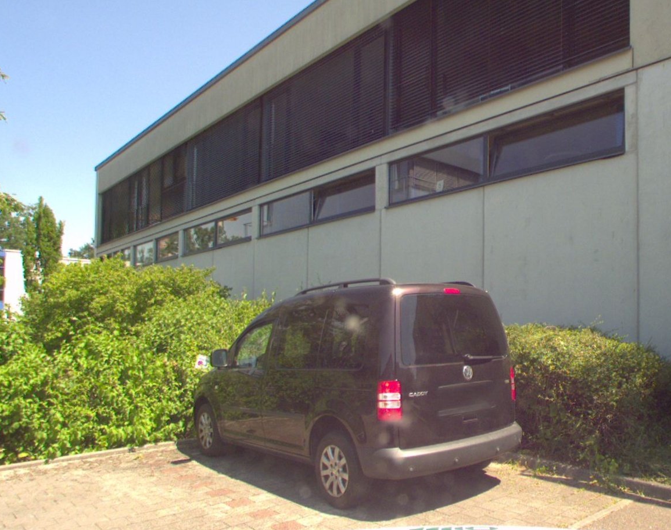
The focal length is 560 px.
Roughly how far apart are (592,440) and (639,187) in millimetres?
4110

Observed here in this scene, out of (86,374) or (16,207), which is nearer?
(86,374)

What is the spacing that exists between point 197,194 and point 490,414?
18155 millimetres

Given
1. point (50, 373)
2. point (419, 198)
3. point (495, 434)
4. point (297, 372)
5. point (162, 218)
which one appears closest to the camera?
point (495, 434)

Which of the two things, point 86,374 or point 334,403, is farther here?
point 86,374

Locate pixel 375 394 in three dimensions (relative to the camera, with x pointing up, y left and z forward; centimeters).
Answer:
(-97, -32, 419)

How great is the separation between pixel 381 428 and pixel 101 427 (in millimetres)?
4472

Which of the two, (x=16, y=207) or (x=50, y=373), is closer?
(x=50, y=373)

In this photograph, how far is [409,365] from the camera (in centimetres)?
437

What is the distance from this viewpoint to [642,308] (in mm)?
7147

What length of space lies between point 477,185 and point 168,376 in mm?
5912

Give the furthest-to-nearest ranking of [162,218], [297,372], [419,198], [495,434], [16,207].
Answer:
[162,218] → [419,198] → [16,207] → [297,372] → [495,434]

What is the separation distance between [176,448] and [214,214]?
13.0 metres

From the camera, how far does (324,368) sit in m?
4.98

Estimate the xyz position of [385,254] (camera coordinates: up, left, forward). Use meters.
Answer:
(0.20, -1.15, 11.96)

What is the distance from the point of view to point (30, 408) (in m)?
6.80

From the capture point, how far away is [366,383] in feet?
14.3

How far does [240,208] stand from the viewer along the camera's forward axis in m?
17.8

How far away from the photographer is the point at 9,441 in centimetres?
725

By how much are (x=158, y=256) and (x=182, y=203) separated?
3.25m

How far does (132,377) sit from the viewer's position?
7.71 meters

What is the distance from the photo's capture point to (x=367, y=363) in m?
4.41

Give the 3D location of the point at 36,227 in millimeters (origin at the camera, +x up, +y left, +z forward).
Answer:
(1774, 15419, 34223)
